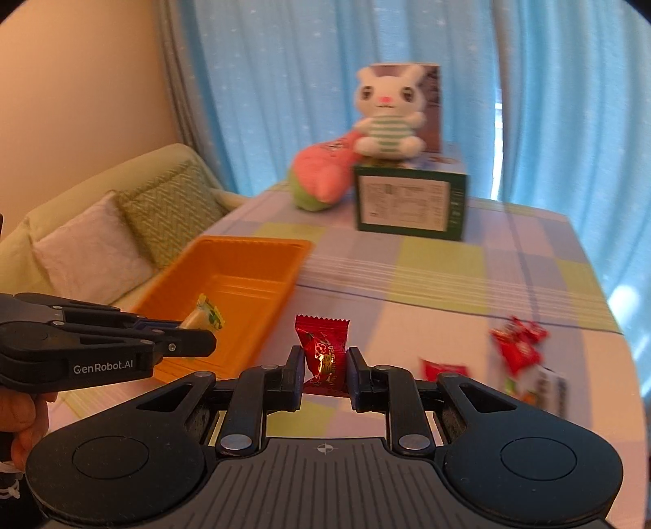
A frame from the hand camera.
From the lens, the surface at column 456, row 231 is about 50.4 cm away.
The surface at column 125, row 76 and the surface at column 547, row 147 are 183.5 cm apart.
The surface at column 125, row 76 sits 106.8 cm from the camera.
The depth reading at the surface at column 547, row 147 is 55.9 cm.
